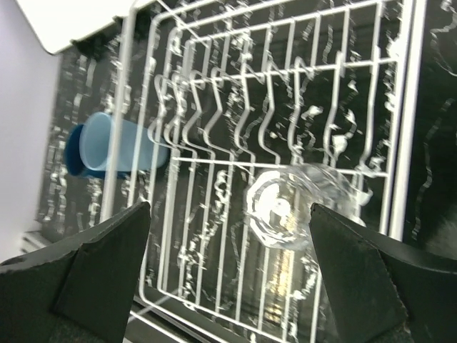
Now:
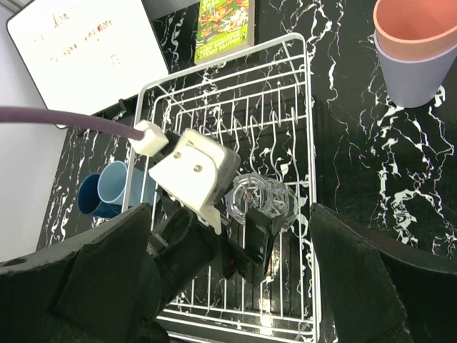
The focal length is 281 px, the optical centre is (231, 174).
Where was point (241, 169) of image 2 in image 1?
[273, 135]
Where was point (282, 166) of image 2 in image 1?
[336, 138]
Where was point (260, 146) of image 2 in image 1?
[306, 102]
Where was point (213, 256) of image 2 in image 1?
moved
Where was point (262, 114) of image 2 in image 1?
[314, 51]
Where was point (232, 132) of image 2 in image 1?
[263, 78]
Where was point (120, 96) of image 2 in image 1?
[114, 11]
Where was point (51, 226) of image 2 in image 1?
[52, 172]
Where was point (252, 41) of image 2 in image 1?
out of view
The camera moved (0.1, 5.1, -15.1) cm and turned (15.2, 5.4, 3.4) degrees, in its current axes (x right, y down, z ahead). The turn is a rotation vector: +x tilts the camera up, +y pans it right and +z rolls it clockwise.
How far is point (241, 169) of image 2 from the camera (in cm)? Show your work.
Match in image 1: (273, 135)
Lens distortion: small
Without the rotation = (273, 135) rotated by (-15.2, -5.4, -3.4) degrees = (246, 208)
Parallax in y = 208 - 169 = 39 px
Pixels from centre = 208 - 174 = 34 px
Depth = (focal length * move down - pixels from centre * move ahead) / parallax = (281 * 5.1 - 34 * (-15.1)) / 39 = (1433.1 - (-513.4)) / 39 = 1946.5 / 39 = 49.9 cm
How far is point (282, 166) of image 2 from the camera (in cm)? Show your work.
Match in image 1: (336, 138)
Lens distortion: small
Without the rotation = (336, 138) rotated by (-15.2, -5.4, -3.4) degrees = (307, 208)
Parallax in y = 208 - 166 = 42 px
Pixels from centre = 208 - 174 = 34 px
Depth = (focal length * move down - pixels from centre * move ahead) / parallax = (281 * 5.1 - 34 * (-15.1)) / 42 = (1433.1 - (-513.4)) / 42 = 1946.5 / 42 = 46.3 cm
